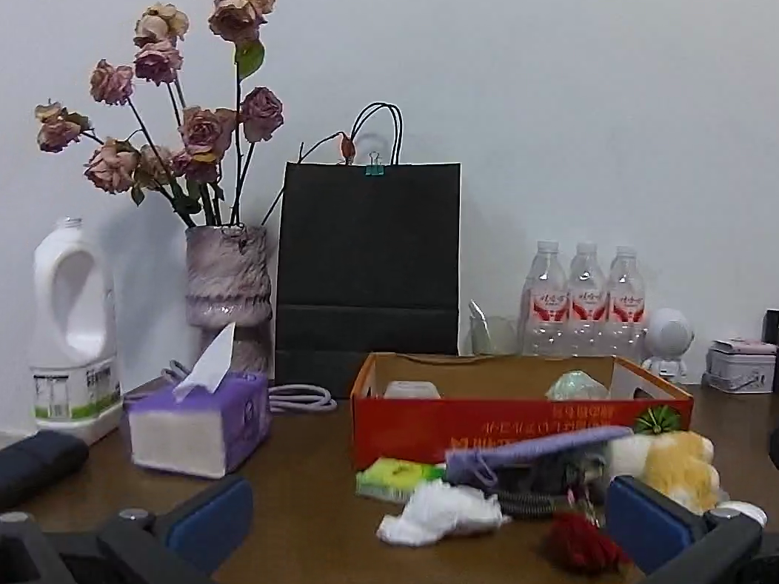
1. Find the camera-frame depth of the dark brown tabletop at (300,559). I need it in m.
0.336 metres
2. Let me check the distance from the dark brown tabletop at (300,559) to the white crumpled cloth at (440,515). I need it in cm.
9.9 centimetres
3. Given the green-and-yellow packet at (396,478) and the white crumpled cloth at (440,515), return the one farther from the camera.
the green-and-yellow packet
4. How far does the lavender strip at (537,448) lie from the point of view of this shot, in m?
0.392 metres
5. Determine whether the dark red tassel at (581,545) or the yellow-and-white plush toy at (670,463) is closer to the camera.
the dark red tassel
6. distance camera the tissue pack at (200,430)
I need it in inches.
17.4 inches
